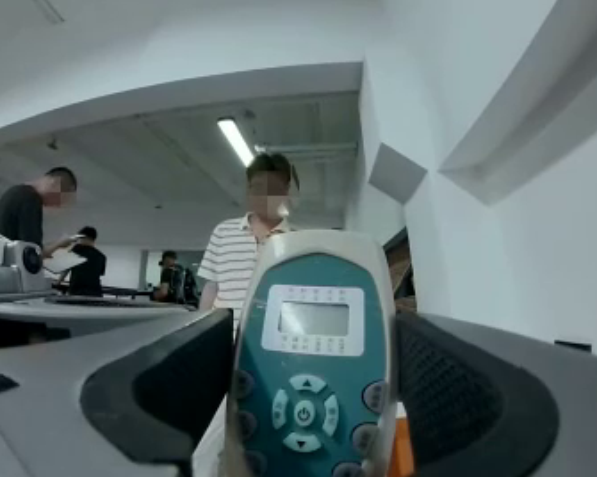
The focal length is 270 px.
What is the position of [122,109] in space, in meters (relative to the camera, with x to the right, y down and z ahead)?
(-1.132, -0.762, 1.400)

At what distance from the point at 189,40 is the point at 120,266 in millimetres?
6537

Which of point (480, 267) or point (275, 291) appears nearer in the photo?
point (275, 291)

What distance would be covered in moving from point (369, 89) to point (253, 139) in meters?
2.693

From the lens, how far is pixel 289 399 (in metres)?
0.083

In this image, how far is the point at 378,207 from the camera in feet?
7.317

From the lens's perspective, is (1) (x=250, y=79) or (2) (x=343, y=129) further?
(2) (x=343, y=129)

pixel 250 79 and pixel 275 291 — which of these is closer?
pixel 275 291

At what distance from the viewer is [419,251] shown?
3.489 feet

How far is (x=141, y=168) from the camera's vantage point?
4.294 m

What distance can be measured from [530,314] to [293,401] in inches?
33.60

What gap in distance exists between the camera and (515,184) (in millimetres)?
630

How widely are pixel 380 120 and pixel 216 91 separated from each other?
94.1cm

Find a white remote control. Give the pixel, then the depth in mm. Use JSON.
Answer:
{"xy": [307, 397], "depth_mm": 83}

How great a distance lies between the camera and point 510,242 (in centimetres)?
69.4

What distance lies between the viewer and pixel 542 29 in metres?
0.262

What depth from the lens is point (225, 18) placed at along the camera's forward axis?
50.44 inches

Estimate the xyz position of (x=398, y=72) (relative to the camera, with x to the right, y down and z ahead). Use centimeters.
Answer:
(43.0, -70.1, 95.8)
